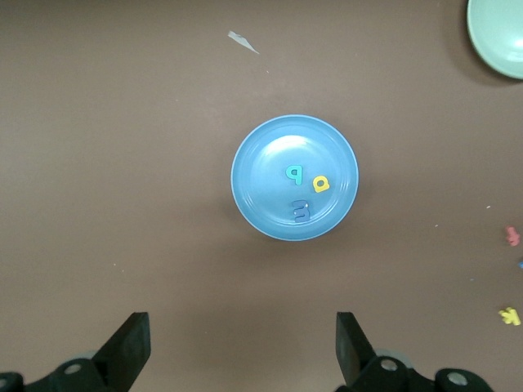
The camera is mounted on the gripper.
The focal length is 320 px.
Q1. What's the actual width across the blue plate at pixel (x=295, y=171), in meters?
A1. 0.197

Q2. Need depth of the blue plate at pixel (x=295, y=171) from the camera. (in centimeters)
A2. 50.7

